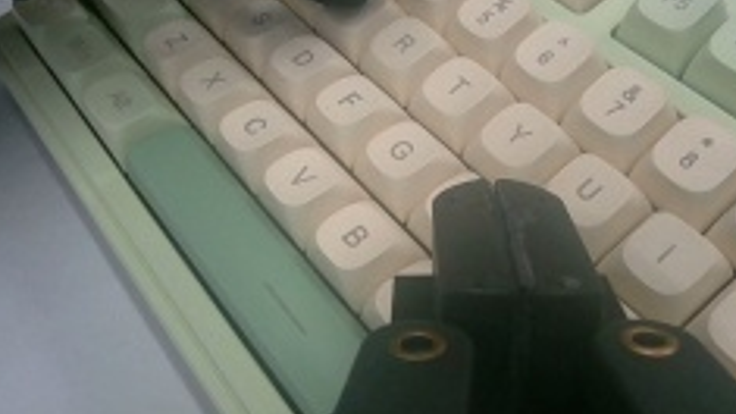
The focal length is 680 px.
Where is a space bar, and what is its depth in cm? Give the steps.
Pixel: (299, 330)
Edges: (212, 293), (284, 238)
Span in pixels = sqrt((284 - 212)**2 + (293 - 238)**2) = 91 px
Real span ~ 1.7 cm
Depth = focal length * real span / span in pixels = 680 * 1.7 / 91 = 12.7 cm
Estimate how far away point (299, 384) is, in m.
0.119
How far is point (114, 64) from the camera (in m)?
0.164
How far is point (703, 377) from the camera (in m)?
0.066
